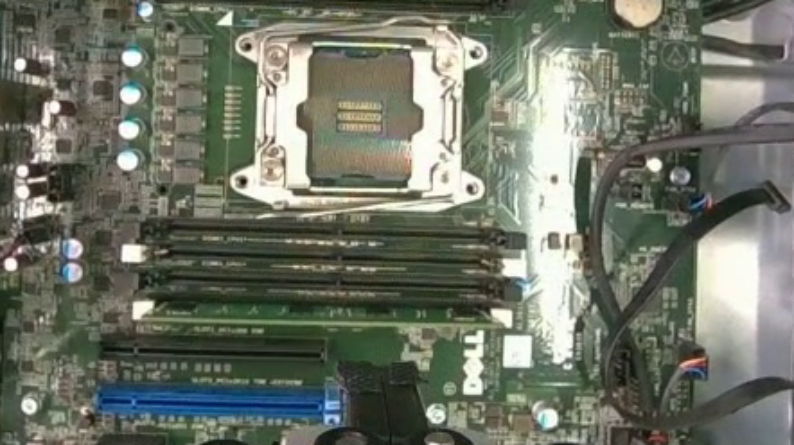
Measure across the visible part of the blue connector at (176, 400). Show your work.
True size ≈ 9.3 cm
Edges: (96, 399), (326, 404)
Size in the image = √((326 - 96)² + (404 - 399)²) = 230 px
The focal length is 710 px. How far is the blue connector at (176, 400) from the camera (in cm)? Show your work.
Depth = focal length × true size / size in the image = 710 × 9.3 / 230 = 28.7 cm
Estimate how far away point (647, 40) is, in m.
0.30
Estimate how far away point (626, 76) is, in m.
0.30
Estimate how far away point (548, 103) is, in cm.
29.9
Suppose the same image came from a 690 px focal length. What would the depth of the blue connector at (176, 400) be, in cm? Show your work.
Depth = focal length × true size / size in the image = 690 × 9.3 / 230 = 27.9 cm
